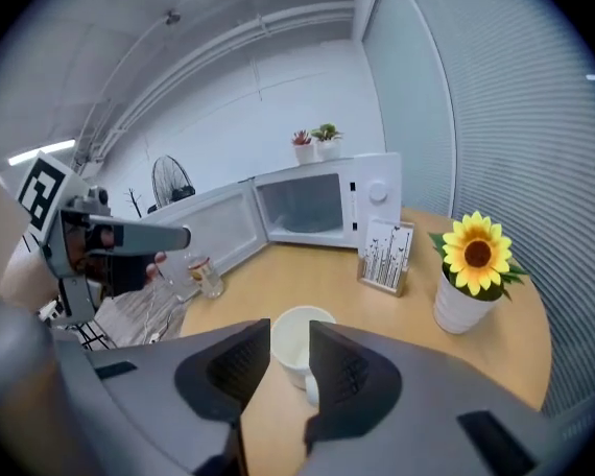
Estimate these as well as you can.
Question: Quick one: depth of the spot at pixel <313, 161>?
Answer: That's 15.1 inches.

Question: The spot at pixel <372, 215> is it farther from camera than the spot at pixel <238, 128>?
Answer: No

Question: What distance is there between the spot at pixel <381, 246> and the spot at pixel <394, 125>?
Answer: roughly 65.9 inches

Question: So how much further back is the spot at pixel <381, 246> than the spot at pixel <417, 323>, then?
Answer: I'd say 3.2 inches.

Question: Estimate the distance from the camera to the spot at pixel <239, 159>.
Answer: Roughly 82.5 inches.

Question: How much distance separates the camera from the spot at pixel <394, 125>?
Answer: About 49.0 inches from the camera.

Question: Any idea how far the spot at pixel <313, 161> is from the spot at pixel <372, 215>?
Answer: Approximately 7.9 inches.

